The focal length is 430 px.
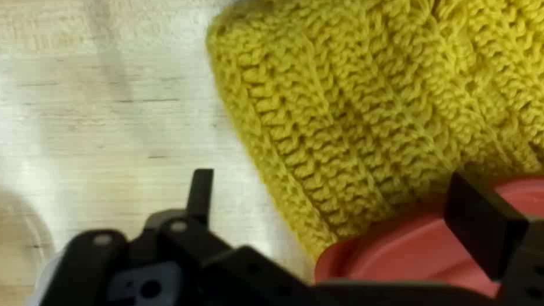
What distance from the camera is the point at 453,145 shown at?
18.2 cm

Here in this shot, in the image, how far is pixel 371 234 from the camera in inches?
7.11

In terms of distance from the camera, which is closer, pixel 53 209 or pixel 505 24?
pixel 505 24

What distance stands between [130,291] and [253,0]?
0.421ft

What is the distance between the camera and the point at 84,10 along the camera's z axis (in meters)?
0.206

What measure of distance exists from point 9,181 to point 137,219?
0.074 m

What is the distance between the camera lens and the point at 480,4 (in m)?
0.178

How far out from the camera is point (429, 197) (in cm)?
18.2

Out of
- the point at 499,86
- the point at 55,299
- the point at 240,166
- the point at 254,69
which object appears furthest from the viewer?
the point at 240,166

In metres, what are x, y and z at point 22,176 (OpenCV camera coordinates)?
(-0.137, 0.013, 0.231)

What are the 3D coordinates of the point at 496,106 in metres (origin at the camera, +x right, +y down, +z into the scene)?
(0.097, -0.020, 0.188)

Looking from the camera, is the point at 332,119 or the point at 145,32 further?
the point at 145,32

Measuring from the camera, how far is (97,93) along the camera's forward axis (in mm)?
217

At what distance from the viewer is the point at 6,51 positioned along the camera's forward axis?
0.213 metres

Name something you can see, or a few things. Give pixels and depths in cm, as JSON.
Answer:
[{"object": "bench", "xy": [74, 107], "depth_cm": 22.0}]

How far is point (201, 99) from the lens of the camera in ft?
0.709

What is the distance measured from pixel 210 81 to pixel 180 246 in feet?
0.400

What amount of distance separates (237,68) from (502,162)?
124 mm
